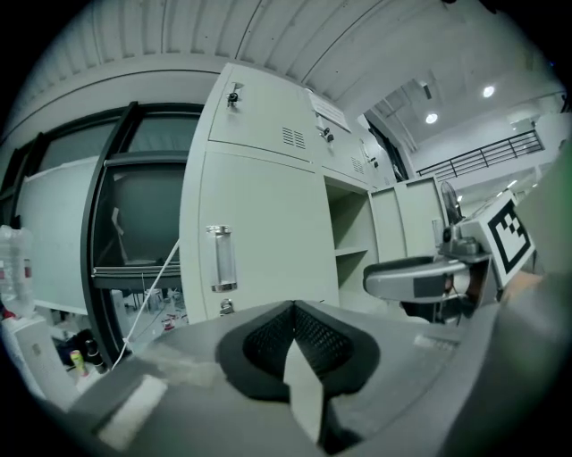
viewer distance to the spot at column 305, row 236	282 mm
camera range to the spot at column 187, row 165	190 mm
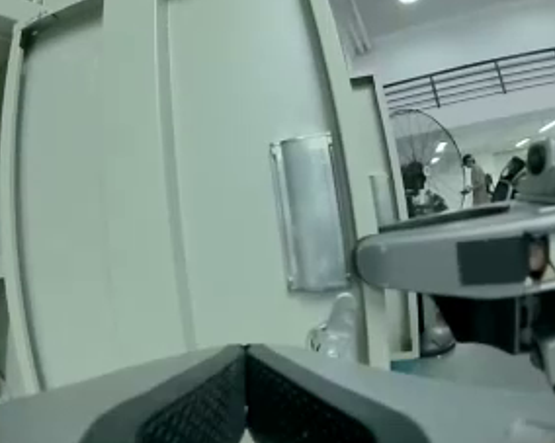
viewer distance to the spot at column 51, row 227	179 mm
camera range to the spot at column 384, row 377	84 mm
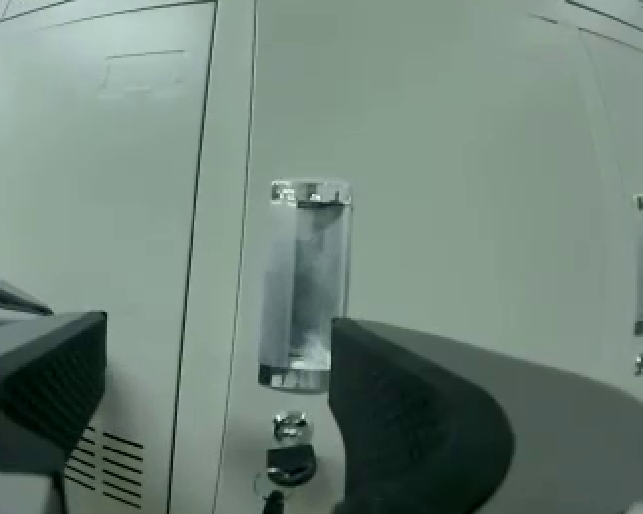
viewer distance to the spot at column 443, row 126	181 mm
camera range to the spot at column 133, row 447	163 mm
